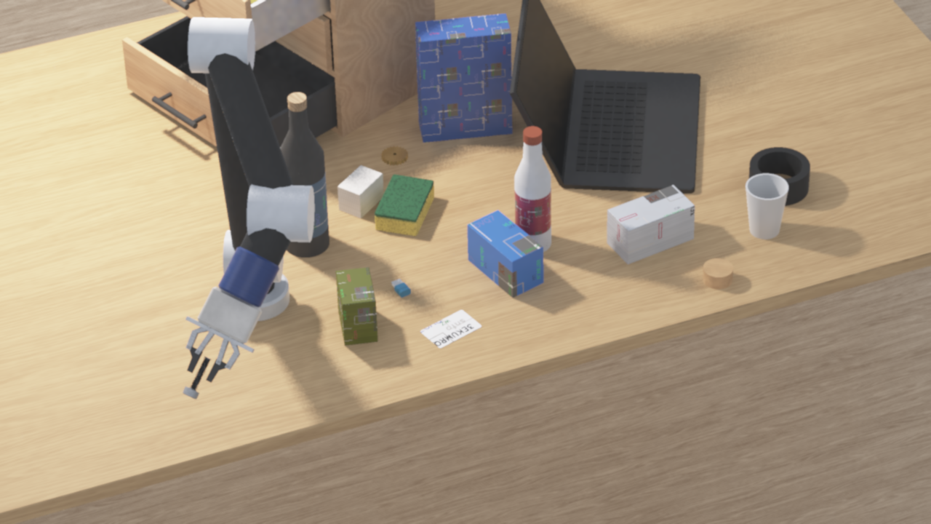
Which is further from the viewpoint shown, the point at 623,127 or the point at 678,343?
the point at 678,343

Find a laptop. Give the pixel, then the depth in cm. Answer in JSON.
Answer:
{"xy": [604, 116], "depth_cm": 513.1}

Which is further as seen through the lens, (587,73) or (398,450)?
(398,450)

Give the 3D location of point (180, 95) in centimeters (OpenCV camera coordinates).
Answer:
(-49.6, -28.9, 509.2)

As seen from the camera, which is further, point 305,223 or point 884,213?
point 884,213

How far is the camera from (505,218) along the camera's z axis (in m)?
4.810

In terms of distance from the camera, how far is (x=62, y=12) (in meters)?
6.811

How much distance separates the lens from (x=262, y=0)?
4.842 meters

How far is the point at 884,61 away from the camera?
526.3 cm

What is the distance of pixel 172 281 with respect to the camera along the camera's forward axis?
189.88 inches

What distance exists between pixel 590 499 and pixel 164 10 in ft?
6.224

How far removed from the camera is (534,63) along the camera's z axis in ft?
16.484

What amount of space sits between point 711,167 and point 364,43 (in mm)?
634

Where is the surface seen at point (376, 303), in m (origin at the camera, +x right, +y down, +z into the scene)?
(-0.145, 0.068, 4.768)

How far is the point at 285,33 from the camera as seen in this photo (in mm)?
4916

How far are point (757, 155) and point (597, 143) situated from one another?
0.935 feet

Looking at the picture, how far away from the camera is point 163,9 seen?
6810 mm

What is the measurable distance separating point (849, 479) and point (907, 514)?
0.137 metres

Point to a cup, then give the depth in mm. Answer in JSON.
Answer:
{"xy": [766, 204], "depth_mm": 4820}
